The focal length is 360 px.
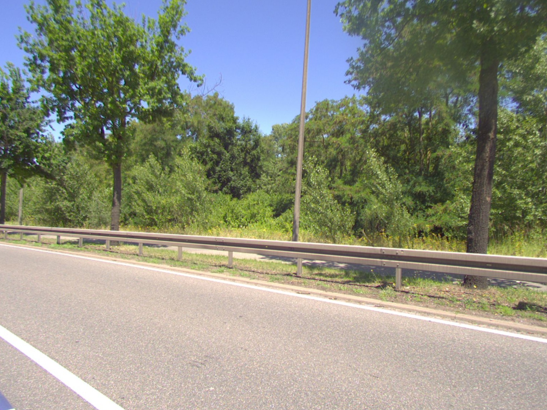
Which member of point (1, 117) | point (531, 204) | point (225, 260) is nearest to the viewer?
point (225, 260)

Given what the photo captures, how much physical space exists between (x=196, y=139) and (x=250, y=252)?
97.3 ft

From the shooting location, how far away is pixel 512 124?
37.5 feet

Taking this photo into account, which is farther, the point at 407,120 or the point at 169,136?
the point at 169,136

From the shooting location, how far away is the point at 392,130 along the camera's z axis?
63.1 ft

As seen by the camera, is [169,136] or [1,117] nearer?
[1,117]

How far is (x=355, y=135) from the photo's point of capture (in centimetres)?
1951

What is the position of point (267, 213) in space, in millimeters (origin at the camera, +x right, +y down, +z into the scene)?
(-435, 552, 24442)

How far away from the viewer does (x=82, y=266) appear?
9.26 metres

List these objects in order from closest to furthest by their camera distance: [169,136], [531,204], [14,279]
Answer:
[14,279]
[531,204]
[169,136]

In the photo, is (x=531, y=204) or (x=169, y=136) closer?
(x=531, y=204)

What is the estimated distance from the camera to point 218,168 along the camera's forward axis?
29916mm

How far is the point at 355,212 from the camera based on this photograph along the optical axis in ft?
61.0

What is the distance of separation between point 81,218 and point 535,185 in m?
28.1

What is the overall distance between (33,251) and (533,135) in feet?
56.2

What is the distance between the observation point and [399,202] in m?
13.2

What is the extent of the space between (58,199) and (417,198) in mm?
25225

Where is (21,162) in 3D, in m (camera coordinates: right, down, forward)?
(-14.94, -2.43, 20.78)

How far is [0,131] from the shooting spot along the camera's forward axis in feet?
62.2

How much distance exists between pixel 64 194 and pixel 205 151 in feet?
37.1

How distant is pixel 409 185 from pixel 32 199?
3269 cm

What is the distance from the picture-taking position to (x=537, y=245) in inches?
401

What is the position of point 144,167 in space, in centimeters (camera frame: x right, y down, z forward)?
(-1104, -308, 3026)
